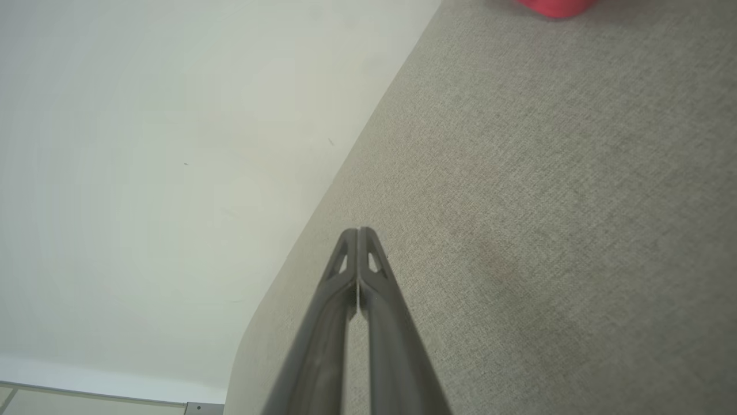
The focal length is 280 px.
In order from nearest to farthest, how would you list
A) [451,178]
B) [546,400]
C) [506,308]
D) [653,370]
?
1. [653,370]
2. [546,400]
3. [506,308]
4. [451,178]

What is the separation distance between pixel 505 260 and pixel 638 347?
0.219ft

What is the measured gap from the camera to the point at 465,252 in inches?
7.16

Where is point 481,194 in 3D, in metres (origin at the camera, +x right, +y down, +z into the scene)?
(0.074, -0.023, 0.188)

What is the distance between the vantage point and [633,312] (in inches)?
4.22

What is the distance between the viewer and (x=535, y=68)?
0.613 feet

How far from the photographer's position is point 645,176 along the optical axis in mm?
117

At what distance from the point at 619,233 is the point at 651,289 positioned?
2.6 centimetres

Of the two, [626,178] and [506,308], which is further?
[506,308]

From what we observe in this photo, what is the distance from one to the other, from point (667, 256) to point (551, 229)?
4.6 cm

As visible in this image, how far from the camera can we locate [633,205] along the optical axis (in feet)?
0.387

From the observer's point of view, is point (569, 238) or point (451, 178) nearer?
point (569, 238)

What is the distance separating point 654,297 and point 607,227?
33mm

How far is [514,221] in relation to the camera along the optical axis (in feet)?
0.528

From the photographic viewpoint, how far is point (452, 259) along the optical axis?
0.619 feet

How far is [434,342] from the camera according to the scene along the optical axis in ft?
0.582

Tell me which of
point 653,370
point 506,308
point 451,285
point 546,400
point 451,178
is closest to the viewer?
point 653,370

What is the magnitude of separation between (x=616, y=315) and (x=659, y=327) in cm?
1.4

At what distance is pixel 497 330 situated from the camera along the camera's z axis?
0.148 m

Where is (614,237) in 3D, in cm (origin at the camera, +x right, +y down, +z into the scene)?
(10.7, 0.4, 12.0)

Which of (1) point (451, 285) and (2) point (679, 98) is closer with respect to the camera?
(2) point (679, 98)

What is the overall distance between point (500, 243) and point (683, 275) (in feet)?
0.252

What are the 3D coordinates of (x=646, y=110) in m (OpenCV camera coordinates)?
(0.128, -0.054, 0.124)
